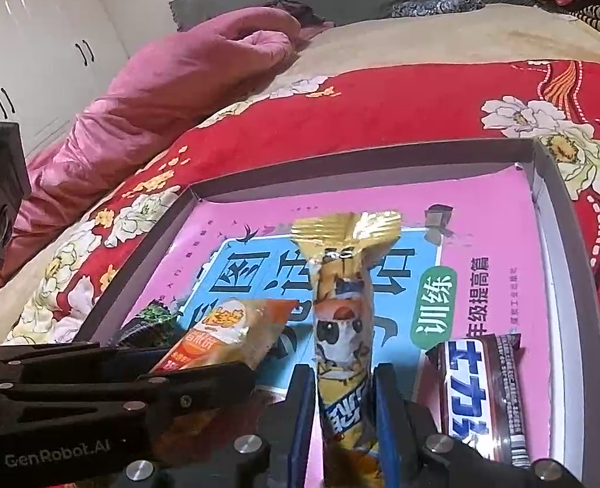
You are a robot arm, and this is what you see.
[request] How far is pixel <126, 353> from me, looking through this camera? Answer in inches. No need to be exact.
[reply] Maybe 6 inches.
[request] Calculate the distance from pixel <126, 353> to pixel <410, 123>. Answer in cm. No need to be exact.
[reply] 32 centimeters or so.
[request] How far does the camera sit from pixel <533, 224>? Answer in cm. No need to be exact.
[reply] Somewhere near 17 centimeters.
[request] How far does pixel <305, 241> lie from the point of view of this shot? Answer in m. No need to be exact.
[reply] Its depth is about 0.12 meters.
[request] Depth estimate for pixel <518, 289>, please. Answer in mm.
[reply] Looks like 149 millimeters.
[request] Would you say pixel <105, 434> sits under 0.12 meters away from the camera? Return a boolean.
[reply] true
